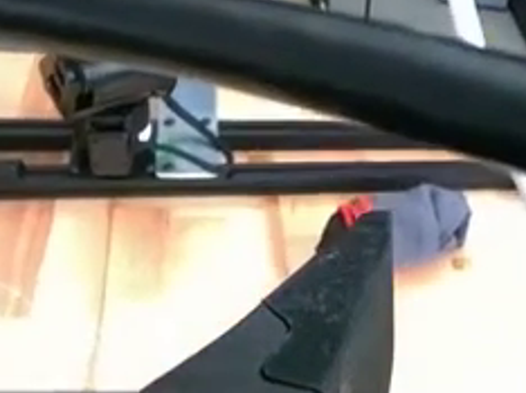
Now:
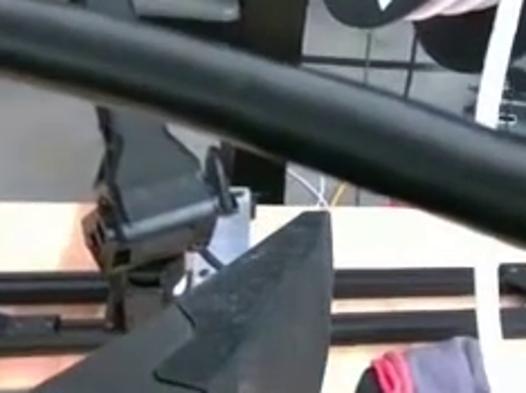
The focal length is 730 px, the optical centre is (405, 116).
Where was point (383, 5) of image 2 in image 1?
moved
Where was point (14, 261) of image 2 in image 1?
out of view
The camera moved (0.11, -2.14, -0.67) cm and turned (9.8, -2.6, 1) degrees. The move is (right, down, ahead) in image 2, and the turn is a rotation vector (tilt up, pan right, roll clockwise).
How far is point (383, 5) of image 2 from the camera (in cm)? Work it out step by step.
Match in image 1: it moved, so can't triangulate
Depth by eye: about 16.2 cm
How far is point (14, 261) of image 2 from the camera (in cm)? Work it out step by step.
Match in image 1: out of view, so can't triangulate
Depth by eye: about 63.4 cm
